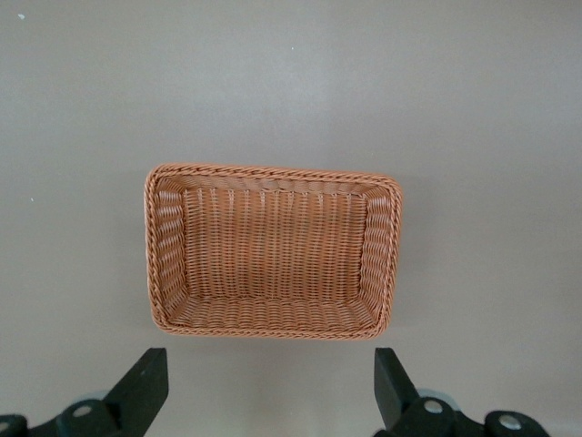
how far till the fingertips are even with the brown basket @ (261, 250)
The brown basket @ (261, 250) is 14.8 inches ahead.
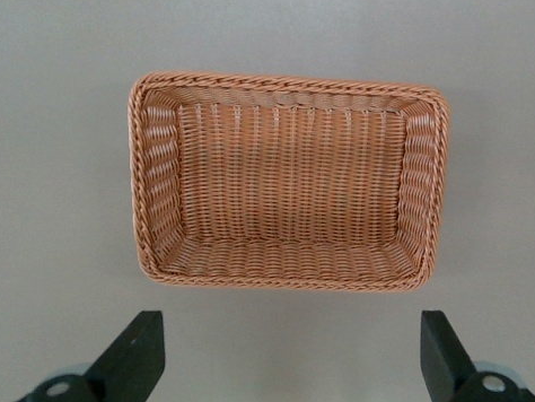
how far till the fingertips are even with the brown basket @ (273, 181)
The brown basket @ (273, 181) is 14.8 inches ahead.
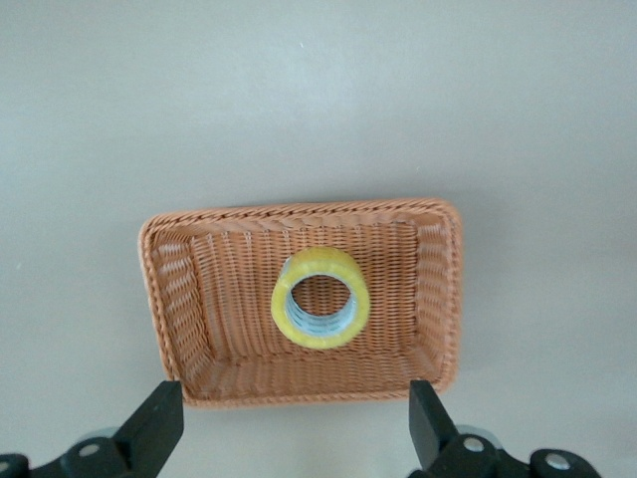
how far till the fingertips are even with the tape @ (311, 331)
The tape @ (311, 331) is 10.9 inches ahead.
